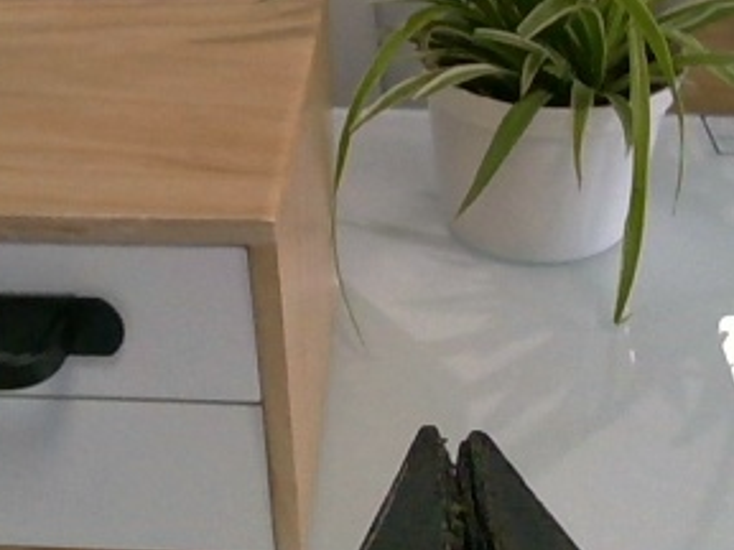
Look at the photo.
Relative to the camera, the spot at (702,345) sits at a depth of 65.7 cm.
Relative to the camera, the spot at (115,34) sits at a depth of 52.6 cm.
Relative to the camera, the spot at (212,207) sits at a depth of 38.3 cm.
